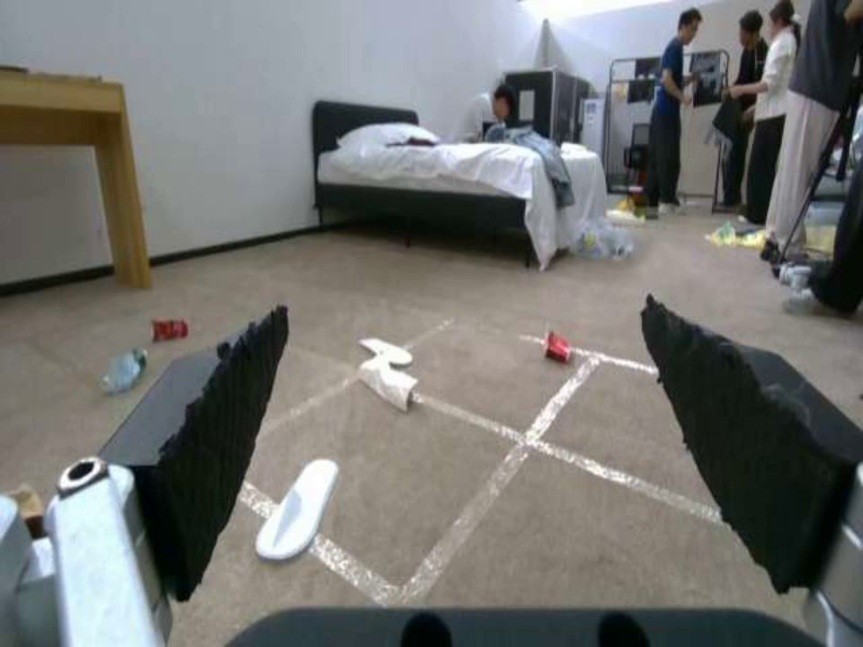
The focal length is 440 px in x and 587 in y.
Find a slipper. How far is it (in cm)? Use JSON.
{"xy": [289, 531], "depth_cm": 86.0}
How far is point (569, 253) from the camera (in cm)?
313.1
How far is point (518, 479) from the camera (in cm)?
101.6
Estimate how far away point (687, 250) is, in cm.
323.8
